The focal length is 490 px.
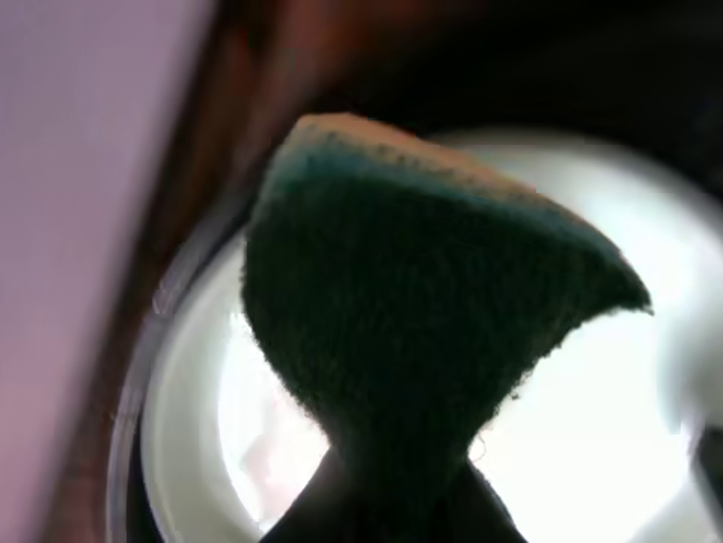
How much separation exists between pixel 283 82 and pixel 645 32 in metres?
0.097

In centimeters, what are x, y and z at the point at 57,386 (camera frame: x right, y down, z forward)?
(-9.3, 3.5, 15.6)

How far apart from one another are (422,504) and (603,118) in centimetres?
11.4

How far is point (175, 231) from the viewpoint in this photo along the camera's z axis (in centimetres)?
14.0

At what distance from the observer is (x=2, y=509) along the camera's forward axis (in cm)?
17.0

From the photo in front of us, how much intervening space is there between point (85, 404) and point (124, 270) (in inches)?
1.88

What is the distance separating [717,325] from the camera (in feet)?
0.498

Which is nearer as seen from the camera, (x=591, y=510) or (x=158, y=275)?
(x=158, y=275)

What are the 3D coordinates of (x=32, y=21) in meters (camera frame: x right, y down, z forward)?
(-0.080, -0.061, 0.124)

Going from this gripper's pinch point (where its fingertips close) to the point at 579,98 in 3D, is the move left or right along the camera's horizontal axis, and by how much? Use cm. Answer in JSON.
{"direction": "right", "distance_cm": 5.4}

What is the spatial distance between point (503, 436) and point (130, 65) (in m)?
0.156

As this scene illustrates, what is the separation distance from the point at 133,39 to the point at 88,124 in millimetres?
25

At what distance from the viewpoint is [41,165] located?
5.30 inches

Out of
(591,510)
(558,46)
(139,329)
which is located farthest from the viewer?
(591,510)

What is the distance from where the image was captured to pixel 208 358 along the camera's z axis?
14.7 centimetres

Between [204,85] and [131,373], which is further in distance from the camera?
[131,373]

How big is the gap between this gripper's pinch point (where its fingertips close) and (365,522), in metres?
0.023

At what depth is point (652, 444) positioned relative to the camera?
16.5cm

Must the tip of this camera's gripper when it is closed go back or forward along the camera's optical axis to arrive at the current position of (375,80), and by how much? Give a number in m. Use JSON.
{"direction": "forward", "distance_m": 0.033}

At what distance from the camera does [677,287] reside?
14.7cm

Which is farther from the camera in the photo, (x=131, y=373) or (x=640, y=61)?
(x=131, y=373)

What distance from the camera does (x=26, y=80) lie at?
0.128 m

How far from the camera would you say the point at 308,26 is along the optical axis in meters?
0.124

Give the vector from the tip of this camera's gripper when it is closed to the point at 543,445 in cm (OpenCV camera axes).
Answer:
(5.7, 2.6, 6.9)

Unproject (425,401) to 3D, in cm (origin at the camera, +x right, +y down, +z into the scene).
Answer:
(0.9, 1.8, 6.8)

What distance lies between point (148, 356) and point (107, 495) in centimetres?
5.6

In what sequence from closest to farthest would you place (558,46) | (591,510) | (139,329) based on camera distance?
(558,46) → (139,329) → (591,510)
